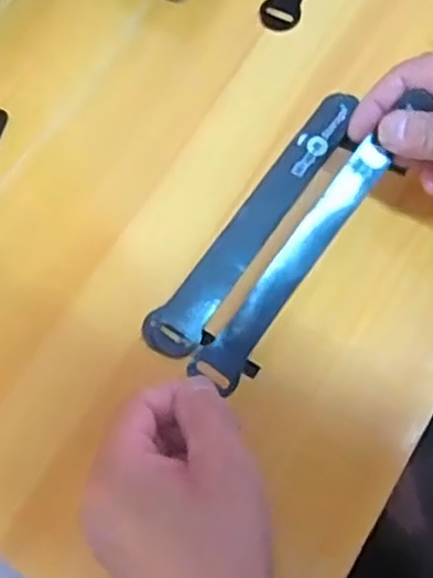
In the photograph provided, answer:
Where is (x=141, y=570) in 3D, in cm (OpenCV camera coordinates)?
(-3.0, 11.5, 31.5)

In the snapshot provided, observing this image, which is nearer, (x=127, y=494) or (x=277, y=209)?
(x=127, y=494)

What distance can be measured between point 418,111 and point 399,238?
9.5 cm

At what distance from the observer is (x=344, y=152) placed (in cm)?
45.4

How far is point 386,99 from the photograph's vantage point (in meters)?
0.393

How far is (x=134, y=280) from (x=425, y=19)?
0.303 meters

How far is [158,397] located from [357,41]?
0.312m

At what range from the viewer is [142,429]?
350mm

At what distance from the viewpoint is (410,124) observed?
0.379m

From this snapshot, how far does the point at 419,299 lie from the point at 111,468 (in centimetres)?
22.2

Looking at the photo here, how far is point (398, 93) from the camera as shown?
38.9cm

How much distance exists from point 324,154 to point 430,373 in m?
0.151

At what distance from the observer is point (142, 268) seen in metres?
0.448

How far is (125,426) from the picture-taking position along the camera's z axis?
1.158ft

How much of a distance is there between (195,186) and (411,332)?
163 mm

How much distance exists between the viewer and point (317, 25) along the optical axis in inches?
20.30

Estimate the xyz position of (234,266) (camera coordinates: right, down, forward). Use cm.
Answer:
(1.1, -1.4, 45.0)

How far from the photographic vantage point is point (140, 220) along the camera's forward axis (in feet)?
1.499

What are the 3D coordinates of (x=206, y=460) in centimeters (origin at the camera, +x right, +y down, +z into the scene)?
(-0.4, 7.6, 33.7)
